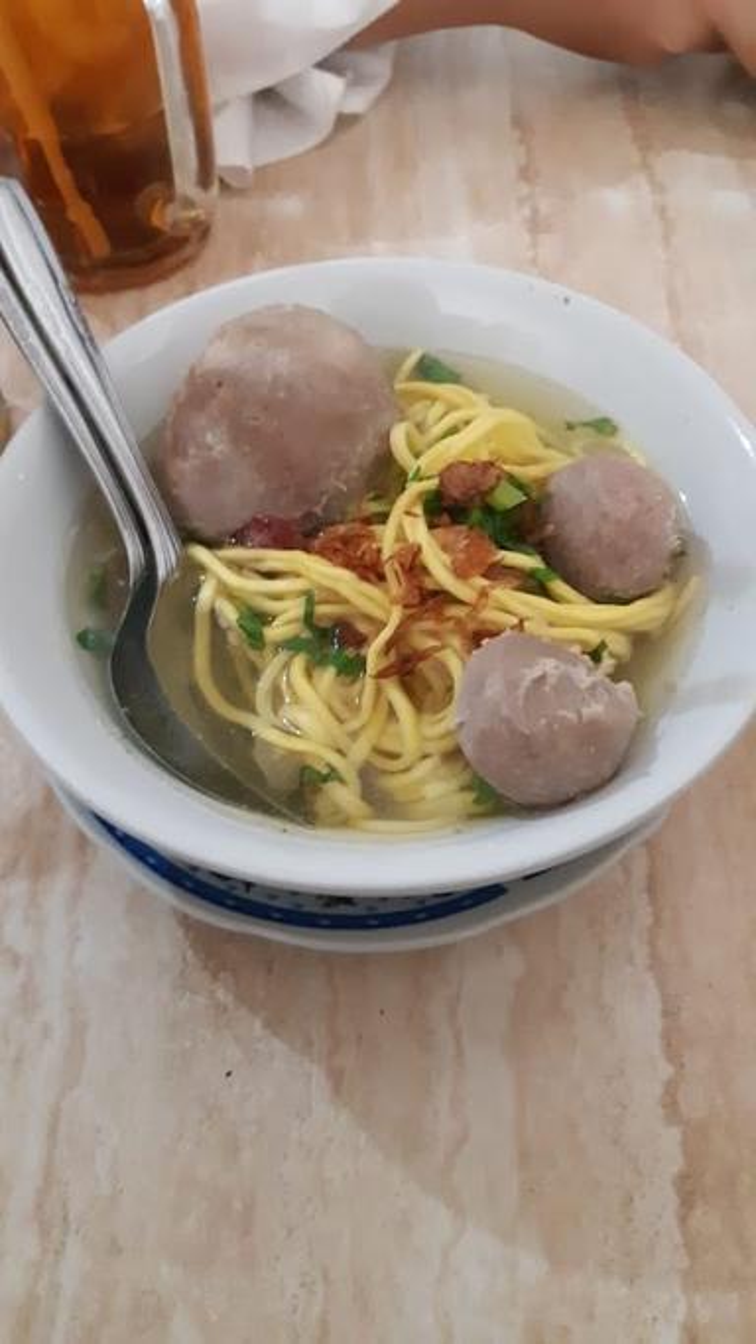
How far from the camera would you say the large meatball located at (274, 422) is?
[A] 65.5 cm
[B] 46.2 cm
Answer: B
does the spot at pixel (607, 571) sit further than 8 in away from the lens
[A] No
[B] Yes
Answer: B
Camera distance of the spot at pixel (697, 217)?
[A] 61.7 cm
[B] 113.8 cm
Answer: A
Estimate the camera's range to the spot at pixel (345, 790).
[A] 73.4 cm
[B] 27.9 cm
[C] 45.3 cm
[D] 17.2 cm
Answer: C
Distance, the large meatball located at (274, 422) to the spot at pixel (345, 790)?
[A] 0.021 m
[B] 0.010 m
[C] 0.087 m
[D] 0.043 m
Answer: C
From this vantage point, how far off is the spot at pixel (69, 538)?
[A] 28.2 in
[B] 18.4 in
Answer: B
